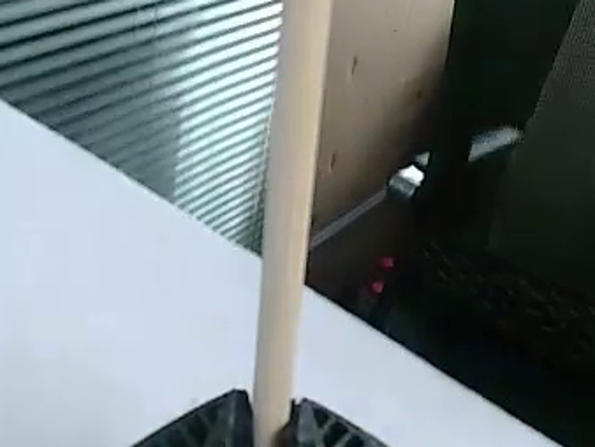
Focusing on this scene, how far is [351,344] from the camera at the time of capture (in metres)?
0.46

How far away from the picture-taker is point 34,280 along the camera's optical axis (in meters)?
0.46

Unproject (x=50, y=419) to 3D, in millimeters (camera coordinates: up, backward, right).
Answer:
(-99, -394, -124)

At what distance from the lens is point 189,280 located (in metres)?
0.48

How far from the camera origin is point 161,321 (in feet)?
1.50

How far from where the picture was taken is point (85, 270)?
477mm

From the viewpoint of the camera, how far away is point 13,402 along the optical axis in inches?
15.64

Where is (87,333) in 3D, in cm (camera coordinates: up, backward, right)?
(-6.1, -44.0, -11.7)

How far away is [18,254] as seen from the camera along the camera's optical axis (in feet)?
1.57

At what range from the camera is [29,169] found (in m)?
0.54

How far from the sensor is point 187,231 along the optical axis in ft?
1.70
